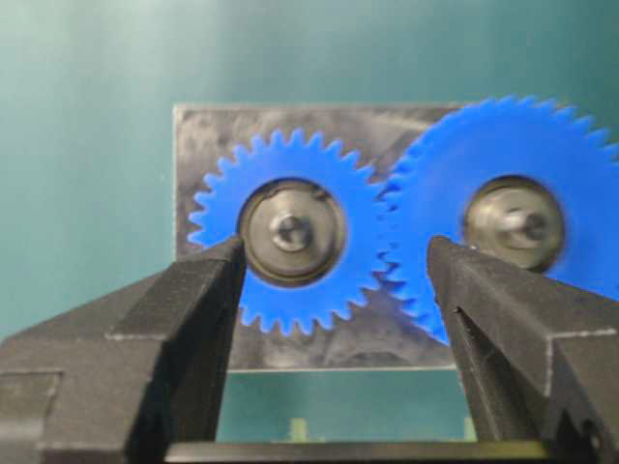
the spot at pixel (x=196, y=206) z distance from camera (cm)	23.5
the spot at pixel (x=337, y=447)-the spot at pixel (x=158, y=67) closer to camera	spot at pixel (x=337, y=447)
the spot at pixel (x=281, y=402) depth (from camera) (cm)	25.8
estimated depth of the spot at pixel (x=32, y=289) (cm)	25.8
true distance the spot at pixel (x=32, y=289) to the spot at pixel (x=158, y=67) (cm)	10.5
the spot at pixel (x=367, y=153) range from camera (cm)	23.6
depth reading for the spot at pixel (x=553, y=79) (cm)	26.5
